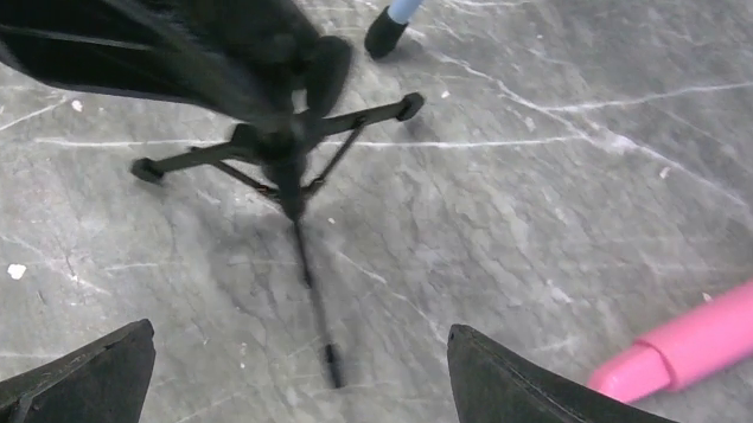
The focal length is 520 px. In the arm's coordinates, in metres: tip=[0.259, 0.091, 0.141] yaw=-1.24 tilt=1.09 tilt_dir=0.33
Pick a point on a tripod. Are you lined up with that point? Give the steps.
Tripod: pixel (276, 149)
Spot straight below the gripper: (305, 360)
Error right in the picture ≈ -0.010 m
Error up in the picture ≈ 0.076 m
Picture right, in the arm's axes = (cos(yaw), sin(yaw)) = (cos(-1.24), sin(-1.24)) = (0.325, -0.946)
Picture up, in the arm's axes = (-sin(yaw), cos(yaw)) = (0.946, 0.325)
Move = error right × picture right + error up × picture up = -0.010 × (0.325, -0.946) + 0.076 × (0.946, 0.325) = (0.069, 0.034) m
New position = tip + move = (0.259, 0.091) + (0.069, 0.034) = (0.328, 0.125) m
Distance to move = √(0.069² + 0.034²) = 0.077 m
Lined up (within 0.02 m)? 0.077 ≥ 0.02, so no
